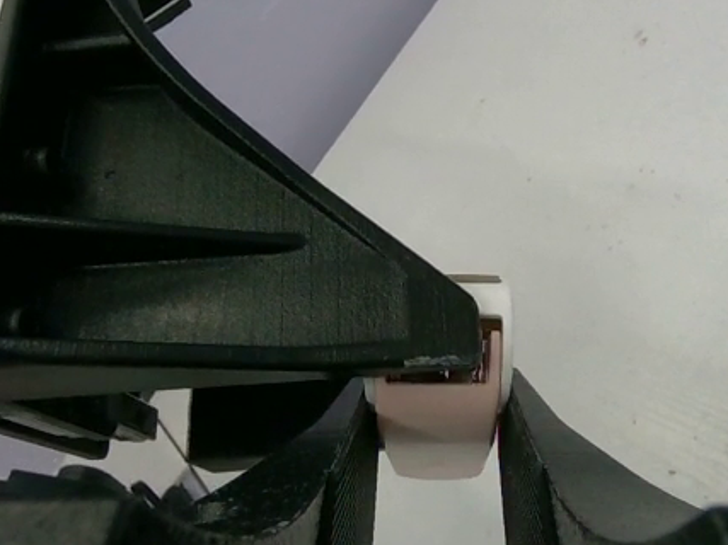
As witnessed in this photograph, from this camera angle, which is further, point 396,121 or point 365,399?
point 396,121

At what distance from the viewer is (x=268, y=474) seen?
9.0cm

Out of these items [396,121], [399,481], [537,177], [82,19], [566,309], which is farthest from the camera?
[396,121]

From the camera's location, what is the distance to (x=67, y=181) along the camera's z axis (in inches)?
4.88

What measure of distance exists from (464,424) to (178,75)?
79mm

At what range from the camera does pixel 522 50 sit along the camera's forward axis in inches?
22.43

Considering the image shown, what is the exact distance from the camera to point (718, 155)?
14.67 inches

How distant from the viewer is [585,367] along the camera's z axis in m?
0.36

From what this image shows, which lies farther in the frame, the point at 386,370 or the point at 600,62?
the point at 600,62

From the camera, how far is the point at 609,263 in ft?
1.26

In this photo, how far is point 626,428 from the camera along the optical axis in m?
0.32

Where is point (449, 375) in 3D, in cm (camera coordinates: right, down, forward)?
(1.5, 1.8, 11.8)

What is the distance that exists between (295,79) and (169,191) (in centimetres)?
62.5

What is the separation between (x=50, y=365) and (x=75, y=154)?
4.0 cm

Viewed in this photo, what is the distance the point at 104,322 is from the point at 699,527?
0.10 metres

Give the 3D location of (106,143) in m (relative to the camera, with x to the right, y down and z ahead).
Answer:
(-0.046, -0.023, 0.127)

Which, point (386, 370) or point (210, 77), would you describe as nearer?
point (386, 370)

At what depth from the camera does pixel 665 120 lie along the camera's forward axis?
41.7 cm

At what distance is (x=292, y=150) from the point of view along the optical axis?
734 mm

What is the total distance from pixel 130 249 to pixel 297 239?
0.03 m

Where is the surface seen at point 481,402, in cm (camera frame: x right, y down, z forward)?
(2.1, 2.3, 11.9)

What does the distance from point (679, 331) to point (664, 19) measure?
261mm

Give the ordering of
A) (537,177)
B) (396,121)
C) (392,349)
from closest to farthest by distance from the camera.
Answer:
(392,349) → (537,177) → (396,121)
